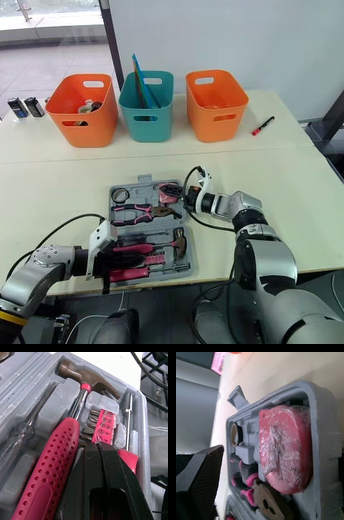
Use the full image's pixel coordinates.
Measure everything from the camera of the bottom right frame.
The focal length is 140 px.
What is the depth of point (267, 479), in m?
0.101
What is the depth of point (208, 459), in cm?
7.4
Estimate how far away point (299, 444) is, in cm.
6.9
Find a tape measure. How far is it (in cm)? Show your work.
Pixel: (283, 448)
Edge pixels: (283, 405), (287, 493)
Size in pixels = √((287 − 283)² + (493 − 405)²) = 88 px
Real size ≈ 5.2 cm
Depth = focal length × real size / size in pixels = 140 × 5.2 / 88 = 8.3 cm
